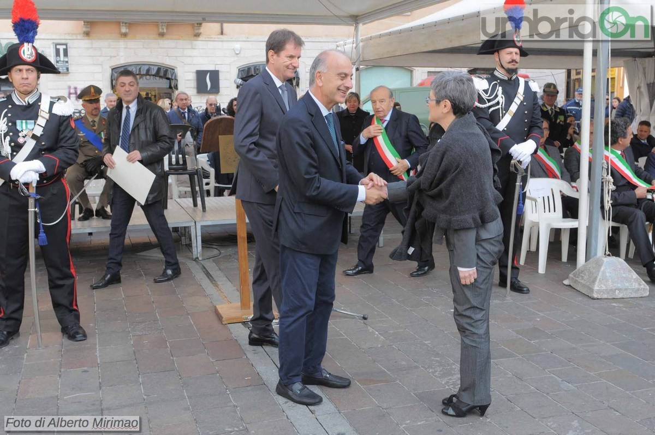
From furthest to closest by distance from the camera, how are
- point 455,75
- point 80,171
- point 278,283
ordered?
point 80,171
point 278,283
point 455,75

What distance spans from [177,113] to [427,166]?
9.61 m

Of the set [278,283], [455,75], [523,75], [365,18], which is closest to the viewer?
[455,75]

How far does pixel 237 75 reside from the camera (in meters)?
22.6

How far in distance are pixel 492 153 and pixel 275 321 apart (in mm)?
2057

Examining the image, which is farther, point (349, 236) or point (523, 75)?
point (523, 75)

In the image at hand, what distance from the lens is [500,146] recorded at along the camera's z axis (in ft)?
17.5

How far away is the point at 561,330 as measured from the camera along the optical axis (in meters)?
4.78

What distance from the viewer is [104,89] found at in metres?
21.3

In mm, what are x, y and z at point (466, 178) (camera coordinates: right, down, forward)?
(647, -182, 3189)

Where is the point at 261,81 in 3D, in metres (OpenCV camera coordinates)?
(-0.39, -0.80, 4.04)

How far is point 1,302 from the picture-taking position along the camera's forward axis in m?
4.72

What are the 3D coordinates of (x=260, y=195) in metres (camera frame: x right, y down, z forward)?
(-0.40, -0.13, 4.04)

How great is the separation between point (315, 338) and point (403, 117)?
3.35m

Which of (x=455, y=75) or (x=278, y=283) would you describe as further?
(x=278, y=283)

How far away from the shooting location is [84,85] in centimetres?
2128

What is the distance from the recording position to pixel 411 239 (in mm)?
3561

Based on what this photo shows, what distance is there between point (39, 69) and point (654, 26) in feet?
23.9

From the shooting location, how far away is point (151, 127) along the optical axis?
6039 mm

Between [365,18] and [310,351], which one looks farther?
[365,18]

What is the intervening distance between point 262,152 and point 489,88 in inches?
89.6

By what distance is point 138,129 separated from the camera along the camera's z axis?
602cm

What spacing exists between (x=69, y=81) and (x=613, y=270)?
19.1m
